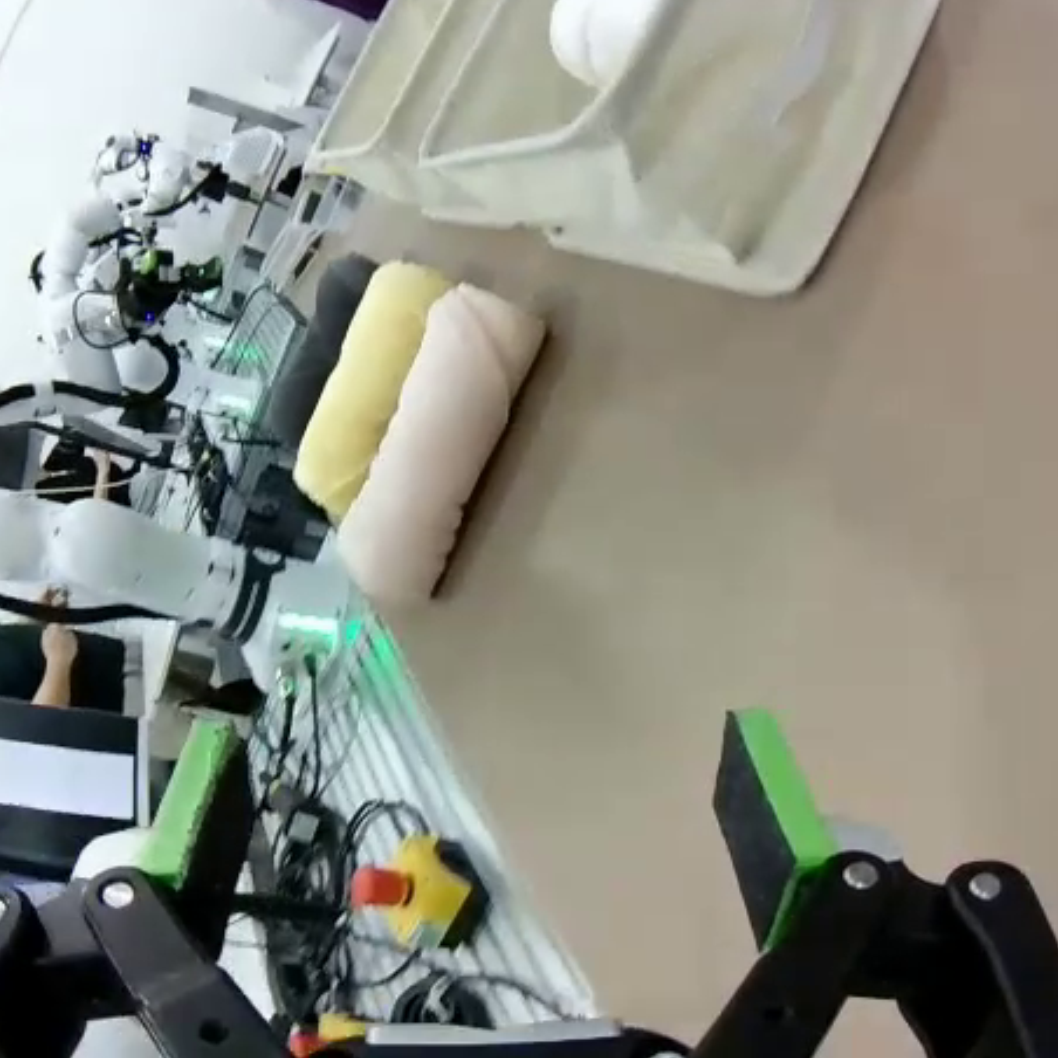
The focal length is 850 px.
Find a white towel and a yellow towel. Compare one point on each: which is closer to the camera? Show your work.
White towel: pixel (478, 352), depth: about 51.9 cm
Yellow towel: pixel (359, 403), depth: about 67.6 cm
Comparison: 51.9 < 67.6
Closer: white towel
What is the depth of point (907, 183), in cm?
32.1
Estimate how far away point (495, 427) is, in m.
0.545
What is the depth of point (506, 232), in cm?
67.1
